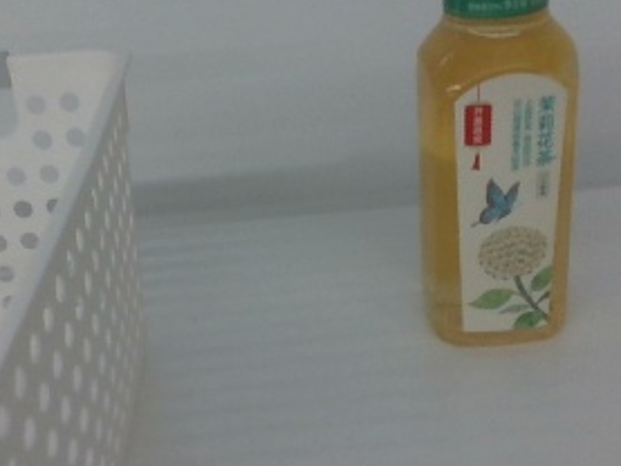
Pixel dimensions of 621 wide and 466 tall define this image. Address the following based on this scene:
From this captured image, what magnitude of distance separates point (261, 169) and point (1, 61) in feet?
0.78

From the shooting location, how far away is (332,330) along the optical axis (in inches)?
19.77

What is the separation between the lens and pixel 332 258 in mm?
563

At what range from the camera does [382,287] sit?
1.750 ft

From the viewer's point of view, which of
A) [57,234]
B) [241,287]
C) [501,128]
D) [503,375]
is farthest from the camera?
[241,287]

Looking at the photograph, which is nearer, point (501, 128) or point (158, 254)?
point (501, 128)

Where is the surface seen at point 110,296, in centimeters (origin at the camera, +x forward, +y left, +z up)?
(38.4, 7.6, -2.4)

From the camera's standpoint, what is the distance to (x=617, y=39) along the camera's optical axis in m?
0.60

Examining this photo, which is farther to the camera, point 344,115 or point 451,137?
point 344,115

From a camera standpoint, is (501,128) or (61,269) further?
(501,128)

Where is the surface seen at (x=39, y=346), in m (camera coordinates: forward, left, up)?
(0.279, 0.075, -0.031)

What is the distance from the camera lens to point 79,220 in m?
0.33

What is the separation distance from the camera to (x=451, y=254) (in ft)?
1.43

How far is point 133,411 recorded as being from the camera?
442 mm

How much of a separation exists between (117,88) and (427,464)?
0.641 ft

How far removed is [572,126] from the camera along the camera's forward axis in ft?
1.35

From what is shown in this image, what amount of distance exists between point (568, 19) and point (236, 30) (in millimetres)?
192

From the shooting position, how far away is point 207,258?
57.7 centimetres

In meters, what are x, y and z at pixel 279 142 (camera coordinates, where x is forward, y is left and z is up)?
(0.627, 0.019, 0.056)

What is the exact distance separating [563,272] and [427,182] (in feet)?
0.24

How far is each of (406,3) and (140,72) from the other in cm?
16.1

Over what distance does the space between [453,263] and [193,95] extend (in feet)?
0.77

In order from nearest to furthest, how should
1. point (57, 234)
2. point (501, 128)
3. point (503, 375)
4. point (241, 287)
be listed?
point (57, 234), point (501, 128), point (503, 375), point (241, 287)
